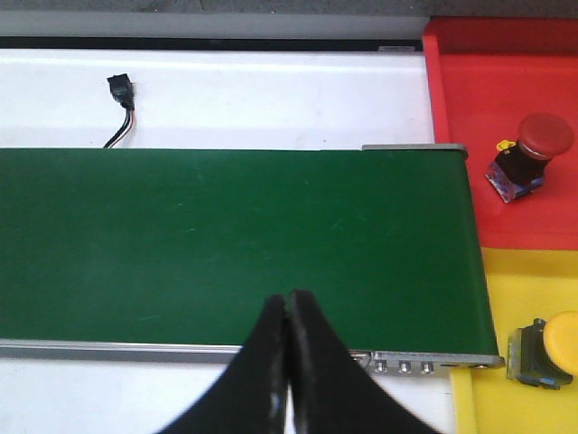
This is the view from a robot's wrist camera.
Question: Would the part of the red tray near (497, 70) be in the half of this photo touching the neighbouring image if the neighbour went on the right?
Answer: Yes.

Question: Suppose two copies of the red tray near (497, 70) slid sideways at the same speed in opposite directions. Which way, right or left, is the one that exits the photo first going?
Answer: Right.

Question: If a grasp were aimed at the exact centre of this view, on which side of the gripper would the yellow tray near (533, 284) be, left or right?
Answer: Right.

